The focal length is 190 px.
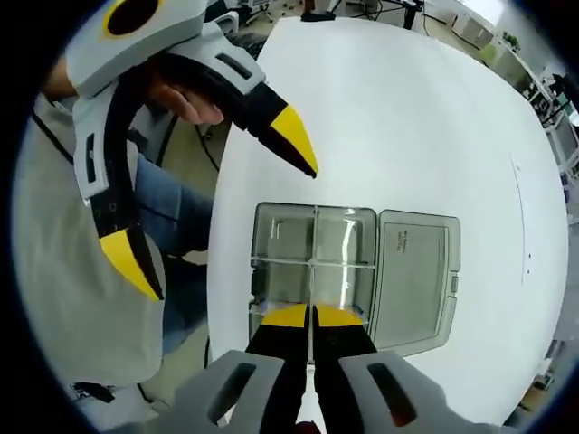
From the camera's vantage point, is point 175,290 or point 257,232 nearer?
point 257,232

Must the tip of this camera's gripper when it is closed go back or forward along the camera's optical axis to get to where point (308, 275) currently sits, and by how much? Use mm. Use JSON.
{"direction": "forward", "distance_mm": 83}

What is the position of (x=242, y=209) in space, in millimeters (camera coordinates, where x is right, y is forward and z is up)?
(-78, 232, 13)

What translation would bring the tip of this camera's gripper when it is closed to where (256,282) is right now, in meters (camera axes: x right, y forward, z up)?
(-0.057, 0.047, -0.006)

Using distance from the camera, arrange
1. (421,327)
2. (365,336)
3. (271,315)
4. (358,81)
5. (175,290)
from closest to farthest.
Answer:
(365,336) → (271,315) → (421,327) → (358,81) → (175,290)

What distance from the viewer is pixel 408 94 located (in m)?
0.248

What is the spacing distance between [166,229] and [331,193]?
0.290 m

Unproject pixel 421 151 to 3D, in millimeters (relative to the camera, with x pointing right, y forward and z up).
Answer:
(171, 228, 99)

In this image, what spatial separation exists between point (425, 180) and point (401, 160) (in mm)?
44

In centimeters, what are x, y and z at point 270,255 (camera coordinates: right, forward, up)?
(-3.9, 21.8, -4.2)

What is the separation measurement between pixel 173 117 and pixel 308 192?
161.6cm

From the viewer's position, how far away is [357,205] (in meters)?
0.222

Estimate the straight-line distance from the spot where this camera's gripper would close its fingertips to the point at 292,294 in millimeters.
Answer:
90

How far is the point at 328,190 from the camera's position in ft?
0.747

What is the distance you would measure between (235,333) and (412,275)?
0.228 m

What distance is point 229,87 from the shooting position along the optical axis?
0.082 metres

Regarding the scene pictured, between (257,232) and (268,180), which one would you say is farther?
(268,180)

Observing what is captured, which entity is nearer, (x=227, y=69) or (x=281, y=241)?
(x=227, y=69)

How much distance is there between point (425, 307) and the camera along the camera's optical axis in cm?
17.8

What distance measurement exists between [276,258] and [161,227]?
225 mm

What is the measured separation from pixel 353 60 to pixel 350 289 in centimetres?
40.5

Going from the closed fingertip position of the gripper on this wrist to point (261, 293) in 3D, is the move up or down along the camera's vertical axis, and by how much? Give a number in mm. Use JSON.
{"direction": "down", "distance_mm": 21}

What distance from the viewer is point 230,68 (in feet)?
0.258

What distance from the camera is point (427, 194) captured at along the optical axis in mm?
217

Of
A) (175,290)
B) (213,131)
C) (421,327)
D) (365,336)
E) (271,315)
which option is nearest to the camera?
(365,336)

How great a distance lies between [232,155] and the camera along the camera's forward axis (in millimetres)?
247

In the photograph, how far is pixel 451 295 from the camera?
167 mm
